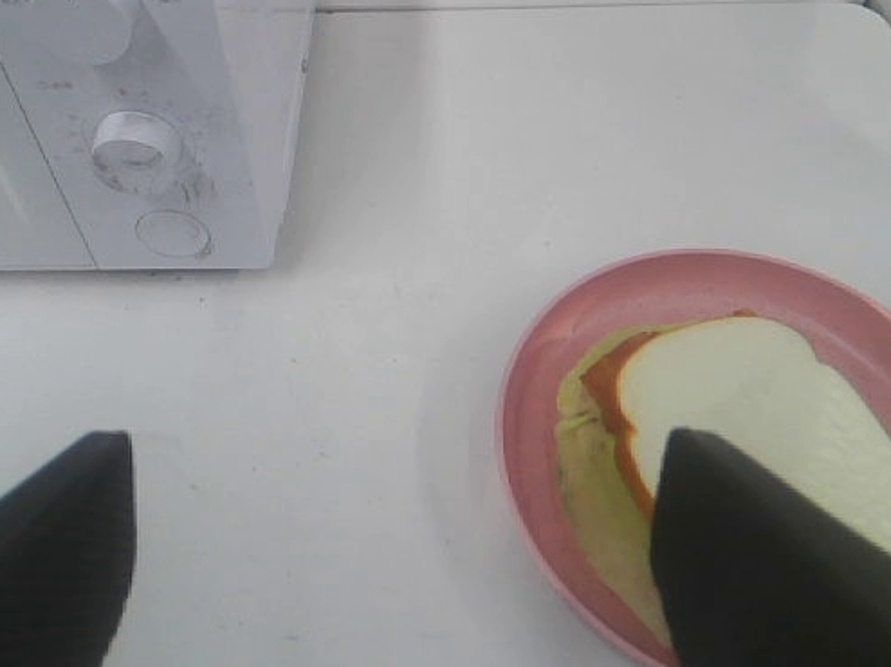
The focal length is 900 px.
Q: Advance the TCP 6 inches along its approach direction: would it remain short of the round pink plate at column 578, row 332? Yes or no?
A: yes
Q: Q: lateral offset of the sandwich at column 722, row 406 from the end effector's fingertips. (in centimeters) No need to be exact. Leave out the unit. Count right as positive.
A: 14
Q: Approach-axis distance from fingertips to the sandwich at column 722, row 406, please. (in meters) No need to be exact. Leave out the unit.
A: 0.22
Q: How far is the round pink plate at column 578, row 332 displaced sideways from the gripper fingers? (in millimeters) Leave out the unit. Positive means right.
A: 95
